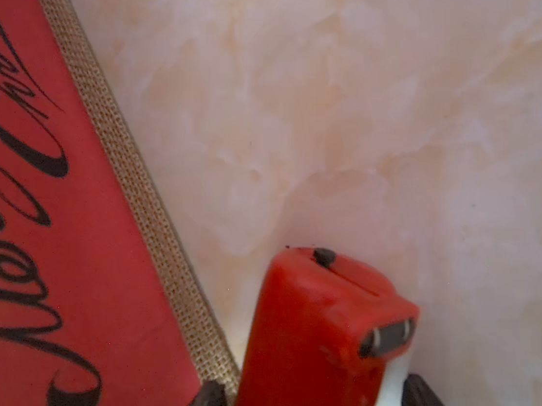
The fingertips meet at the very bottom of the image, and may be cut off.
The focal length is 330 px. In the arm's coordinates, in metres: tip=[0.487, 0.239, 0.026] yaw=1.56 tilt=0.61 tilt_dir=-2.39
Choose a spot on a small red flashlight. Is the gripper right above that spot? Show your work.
Small red flashlight: pixel (312, 361)
Where the gripper would land: (315, 398)
Gap right in the picture ≈ 0.009 m
Gap up in the picture ≈ 0.021 m
Picture right, in the arm's axes = (cos(yaw), sin(yaw)) = (cos(1.56), sin(1.56)) = (0.011, 1.000)
Picture up, in the arm's axes = (-sin(yaw), cos(yaw)) = (-1.000, 0.011)
Move = gap right × picture right + gap up × picture up = 0.009 × (0.011, 1.000) + 0.021 × (-1.000, 0.011) = (-0.021, 0.009) m
New position = tip + move = (0.487, 0.239) + (-0.021, 0.009) = (0.466, 0.248) m
Distance to move = √((-0.021)² + 0.009²) = 0.023 m
Lined up (within 0.02 m)? 0.023 ≥ 0.02, so no
